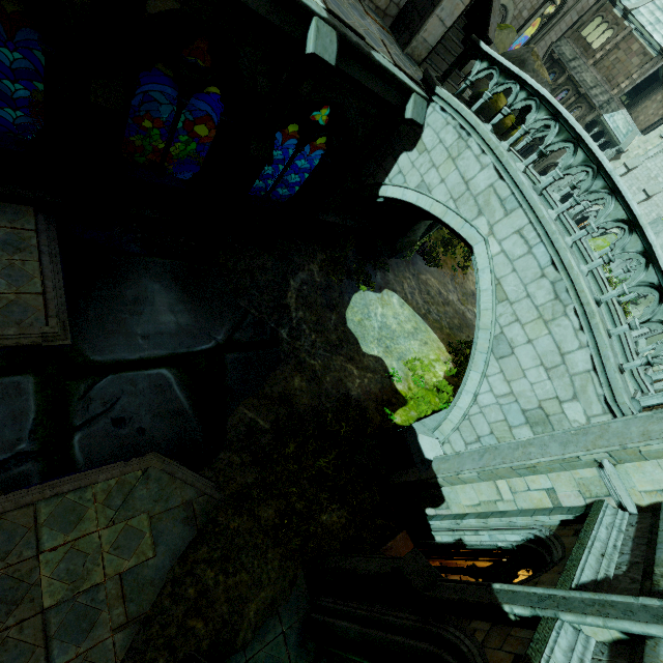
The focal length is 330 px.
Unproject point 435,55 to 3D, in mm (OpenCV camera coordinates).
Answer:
(3089, -8191, 9836)

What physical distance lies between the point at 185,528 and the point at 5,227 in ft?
24.1

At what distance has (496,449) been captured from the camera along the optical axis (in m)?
7.62

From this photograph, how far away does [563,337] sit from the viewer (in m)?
6.90

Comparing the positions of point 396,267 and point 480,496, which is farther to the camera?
point 396,267

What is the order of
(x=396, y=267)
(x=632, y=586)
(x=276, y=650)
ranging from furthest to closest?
1. (x=396, y=267)
2. (x=276, y=650)
3. (x=632, y=586)

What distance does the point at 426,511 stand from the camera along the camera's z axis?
9.27 metres

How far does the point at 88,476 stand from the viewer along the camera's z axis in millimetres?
6148

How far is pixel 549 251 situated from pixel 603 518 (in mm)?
5058

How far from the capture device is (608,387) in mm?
6344

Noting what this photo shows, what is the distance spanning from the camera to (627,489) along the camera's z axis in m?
6.10

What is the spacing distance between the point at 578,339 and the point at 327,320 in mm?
7285

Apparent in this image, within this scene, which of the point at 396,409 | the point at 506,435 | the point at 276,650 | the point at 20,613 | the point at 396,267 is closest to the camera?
the point at 20,613

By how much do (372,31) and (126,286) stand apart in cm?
856

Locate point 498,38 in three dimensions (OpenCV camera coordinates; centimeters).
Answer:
(1307, -2287, 2591)

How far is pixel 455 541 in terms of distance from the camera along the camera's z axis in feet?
26.3

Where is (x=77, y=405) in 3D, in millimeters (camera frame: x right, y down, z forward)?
(-5125, 1492, 6680)

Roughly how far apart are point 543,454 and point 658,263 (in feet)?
13.4

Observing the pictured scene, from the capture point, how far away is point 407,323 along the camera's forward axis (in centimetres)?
1447

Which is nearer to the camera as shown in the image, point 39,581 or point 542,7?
point 39,581

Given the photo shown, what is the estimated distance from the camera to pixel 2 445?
5.80m

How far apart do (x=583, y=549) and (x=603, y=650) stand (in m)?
1.71

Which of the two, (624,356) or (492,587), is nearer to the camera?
(492,587)
